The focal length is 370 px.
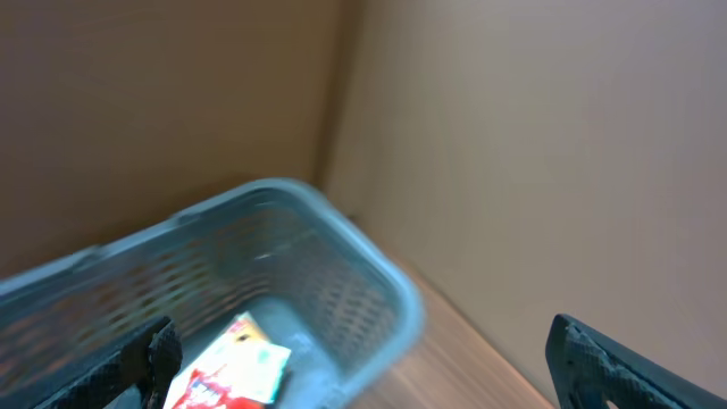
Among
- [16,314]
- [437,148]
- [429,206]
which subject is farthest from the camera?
[429,206]

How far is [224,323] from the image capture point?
0.616 meters

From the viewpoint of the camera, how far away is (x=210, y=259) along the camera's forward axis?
510 mm

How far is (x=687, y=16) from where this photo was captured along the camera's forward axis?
1.238 ft

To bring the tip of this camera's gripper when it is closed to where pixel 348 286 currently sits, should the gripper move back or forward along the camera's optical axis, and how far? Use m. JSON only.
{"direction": "forward", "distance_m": 0.409}

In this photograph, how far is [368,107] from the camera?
0.752 meters

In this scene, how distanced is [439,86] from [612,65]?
0.258 metres

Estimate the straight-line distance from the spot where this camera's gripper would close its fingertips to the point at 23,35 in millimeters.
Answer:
429

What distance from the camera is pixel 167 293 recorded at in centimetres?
48.9

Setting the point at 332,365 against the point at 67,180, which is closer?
the point at 67,180

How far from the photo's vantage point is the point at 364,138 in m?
0.803

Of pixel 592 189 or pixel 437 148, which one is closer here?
pixel 592 189

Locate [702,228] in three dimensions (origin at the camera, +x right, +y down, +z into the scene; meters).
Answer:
(0.398, 0.027, 0.430)

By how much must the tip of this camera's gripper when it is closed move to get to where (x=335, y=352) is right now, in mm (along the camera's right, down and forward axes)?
(-47, 208, 511)

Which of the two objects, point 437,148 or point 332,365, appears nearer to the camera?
point 332,365

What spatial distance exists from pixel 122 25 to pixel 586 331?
471 millimetres

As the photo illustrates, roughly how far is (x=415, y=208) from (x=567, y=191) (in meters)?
0.312

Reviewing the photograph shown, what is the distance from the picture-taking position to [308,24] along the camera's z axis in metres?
0.547

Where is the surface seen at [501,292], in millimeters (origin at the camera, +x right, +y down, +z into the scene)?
(255, 162, 686)

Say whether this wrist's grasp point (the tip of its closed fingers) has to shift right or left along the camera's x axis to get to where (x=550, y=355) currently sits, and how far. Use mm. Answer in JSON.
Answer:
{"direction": "right", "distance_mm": 49}

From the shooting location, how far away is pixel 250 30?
0.482 meters

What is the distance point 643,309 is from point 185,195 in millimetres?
682

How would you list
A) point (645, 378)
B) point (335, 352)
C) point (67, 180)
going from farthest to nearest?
1. point (335, 352)
2. point (67, 180)
3. point (645, 378)

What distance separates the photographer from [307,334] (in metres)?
0.637

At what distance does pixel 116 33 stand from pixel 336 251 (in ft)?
1.131

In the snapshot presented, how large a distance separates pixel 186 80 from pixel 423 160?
0.428 m

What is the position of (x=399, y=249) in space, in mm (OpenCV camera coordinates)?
(81, 103, 867)
